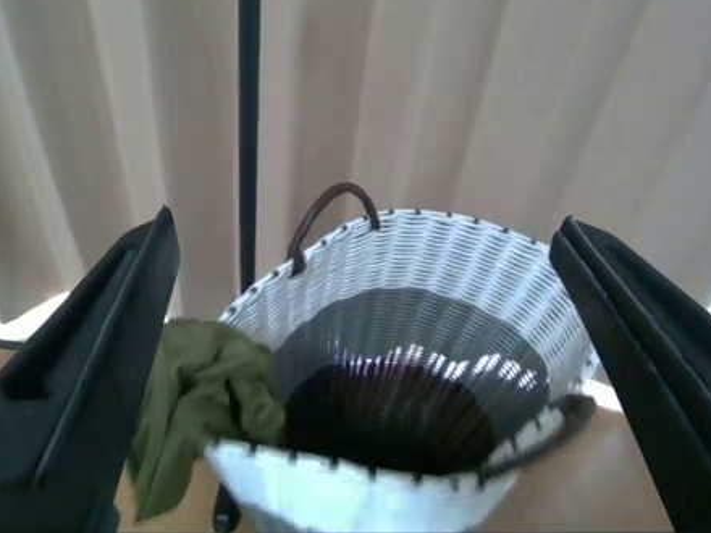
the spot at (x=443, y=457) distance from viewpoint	30.6 inches.
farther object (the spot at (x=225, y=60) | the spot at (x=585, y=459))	The spot at (x=585, y=459).
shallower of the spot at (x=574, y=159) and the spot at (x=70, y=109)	The spot at (x=70, y=109).
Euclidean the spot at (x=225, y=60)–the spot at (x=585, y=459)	34.5 inches.
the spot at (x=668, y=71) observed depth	30.0 inches.
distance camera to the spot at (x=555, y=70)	29.4 inches.
